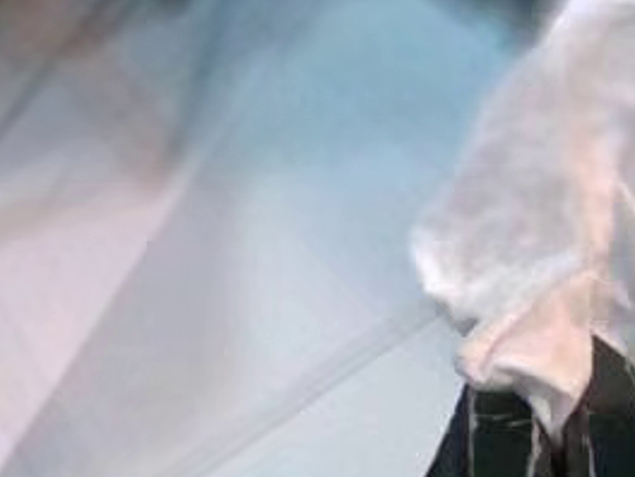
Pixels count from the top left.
Prompt: quick check: pixel x=46, y=333 or pixel x=501, y=246 closer to cam?
Response: It looks like pixel x=501, y=246 is nearer.

Prompt: Camera distance of pixel x=342, y=384?
Response: 98.6cm, roughly.

Prompt: What is the distance between pixel x=501, y=246 and pixel x=46, y=333, measured point to point?
Response: Around 103.9cm, point to point.

Prompt: Please report the distance between the lens and pixel x=95, y=451.
Response: I'd estimate 99.0cm.

Prompt: Need depth of pixel x=470, y=246 from the camera.
Response: About 10.5cm from the camera.

